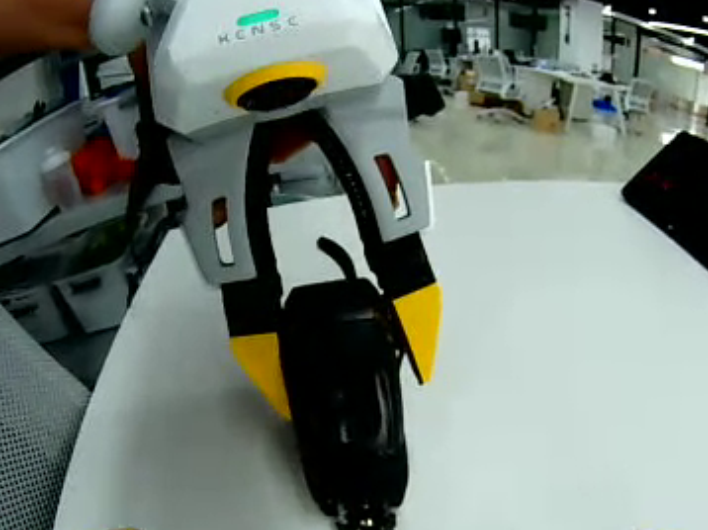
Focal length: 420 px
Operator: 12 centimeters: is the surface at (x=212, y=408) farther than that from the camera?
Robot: Yes
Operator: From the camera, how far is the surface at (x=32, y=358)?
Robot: Approx. 22.8 centimeters
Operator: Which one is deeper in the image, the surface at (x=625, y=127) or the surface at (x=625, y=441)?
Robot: The surface at (x=625, y=127)
